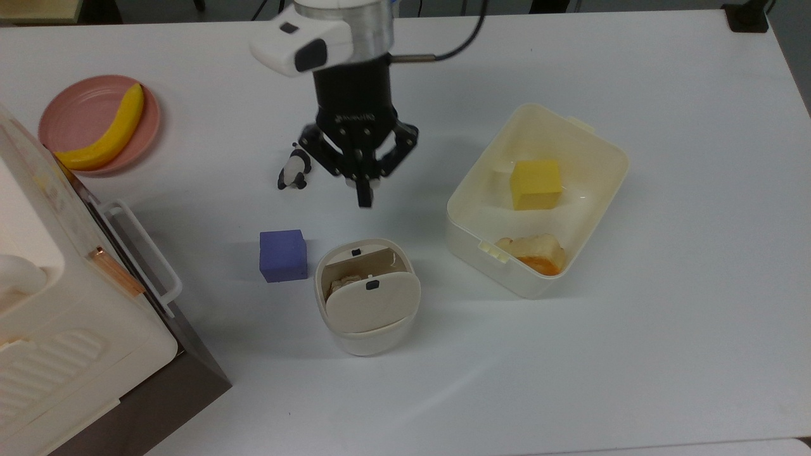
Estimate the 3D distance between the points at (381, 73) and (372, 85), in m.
0.014
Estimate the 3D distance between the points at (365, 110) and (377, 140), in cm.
5.0
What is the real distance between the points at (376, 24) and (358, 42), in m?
0.022
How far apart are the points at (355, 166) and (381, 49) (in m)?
0.139
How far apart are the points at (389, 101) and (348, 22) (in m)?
0.099
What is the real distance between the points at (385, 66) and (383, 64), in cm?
0.4
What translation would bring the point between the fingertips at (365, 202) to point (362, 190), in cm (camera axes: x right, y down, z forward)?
-0.3, -1.3, -1.1
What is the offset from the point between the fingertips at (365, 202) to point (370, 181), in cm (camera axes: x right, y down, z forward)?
0.7, -2.2, -2.7
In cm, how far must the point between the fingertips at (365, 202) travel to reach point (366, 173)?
5.0
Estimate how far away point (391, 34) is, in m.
0.512
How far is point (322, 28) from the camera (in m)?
0.468
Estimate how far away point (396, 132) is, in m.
0.580
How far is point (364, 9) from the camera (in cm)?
47.4
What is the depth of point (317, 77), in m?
0.530
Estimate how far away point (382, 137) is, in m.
0.578
